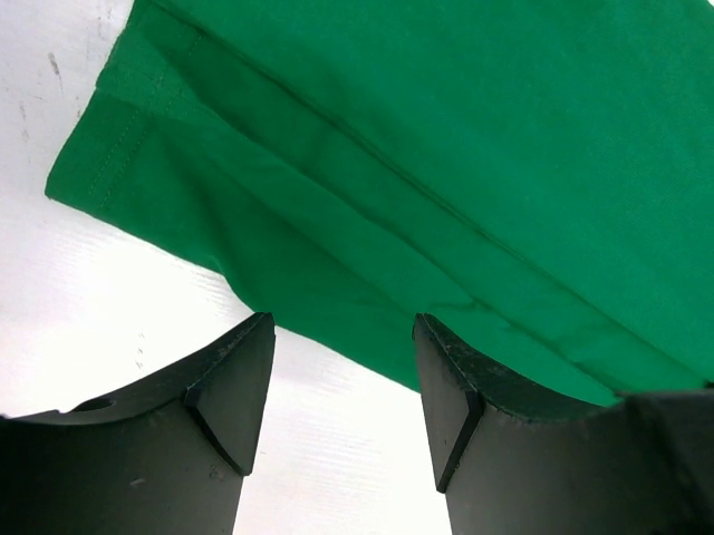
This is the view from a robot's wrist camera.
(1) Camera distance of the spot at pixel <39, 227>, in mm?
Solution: 185 millimeters
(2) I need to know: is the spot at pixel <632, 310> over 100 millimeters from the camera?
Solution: yes
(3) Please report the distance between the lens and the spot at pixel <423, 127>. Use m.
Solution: 0.193 meters
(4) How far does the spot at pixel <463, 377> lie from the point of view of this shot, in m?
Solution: 0.089 meters
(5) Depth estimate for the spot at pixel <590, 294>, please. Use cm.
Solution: 23.5 centimeters
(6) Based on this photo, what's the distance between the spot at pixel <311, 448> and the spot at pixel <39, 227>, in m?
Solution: 0.172 meters
